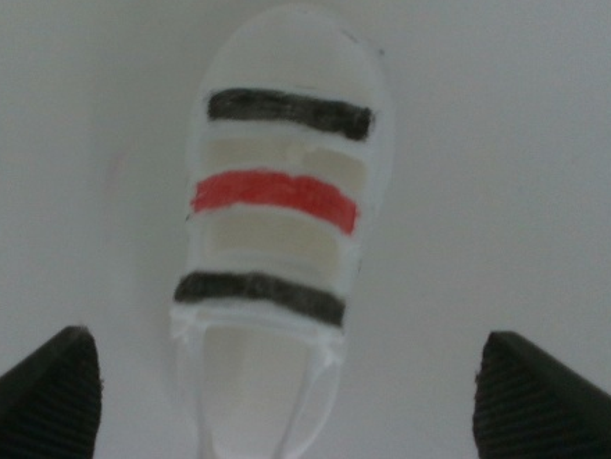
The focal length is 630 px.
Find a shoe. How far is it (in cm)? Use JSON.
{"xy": [279, 209], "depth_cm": 14.8}
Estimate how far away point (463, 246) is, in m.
0.183
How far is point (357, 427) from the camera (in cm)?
19.4
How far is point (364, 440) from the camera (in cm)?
19.5
